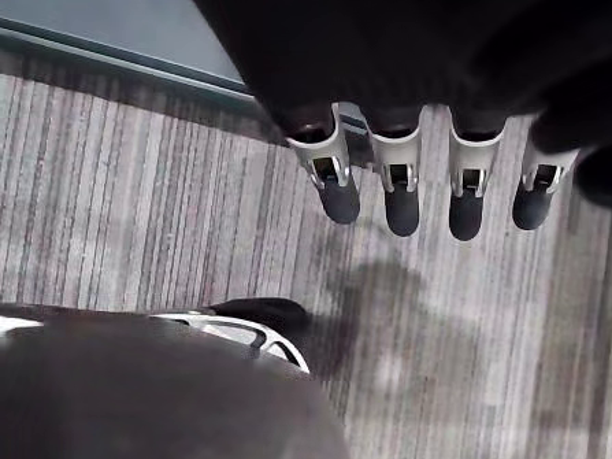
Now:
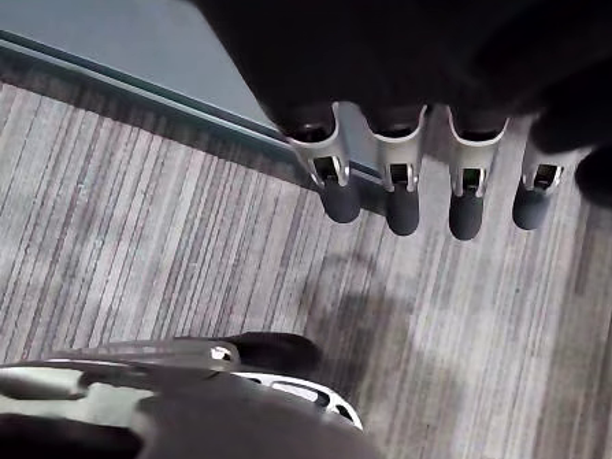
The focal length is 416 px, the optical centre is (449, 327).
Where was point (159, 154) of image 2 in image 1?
[116, 120]
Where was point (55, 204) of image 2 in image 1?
[18, 185]
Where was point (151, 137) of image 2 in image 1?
[106, 104]
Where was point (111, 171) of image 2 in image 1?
[70, 144]
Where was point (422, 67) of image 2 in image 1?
on the gripper
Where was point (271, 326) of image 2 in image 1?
[256, 292]
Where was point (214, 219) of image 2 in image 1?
[182, 186]
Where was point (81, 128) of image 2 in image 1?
[33, 100]
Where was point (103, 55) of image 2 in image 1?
[37, 17]
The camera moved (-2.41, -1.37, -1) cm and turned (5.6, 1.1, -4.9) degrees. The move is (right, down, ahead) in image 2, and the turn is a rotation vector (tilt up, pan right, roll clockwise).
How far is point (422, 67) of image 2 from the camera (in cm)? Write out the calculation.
Same point in image 1: it moves with the camera, so can't triangulate
Estimated depth ≈ 6.9 cm
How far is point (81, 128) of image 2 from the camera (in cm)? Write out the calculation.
Same point in image 1: (33, 100)
Lens distortion: too large to triangulate
Estimated depth ≈ 49.5 cm
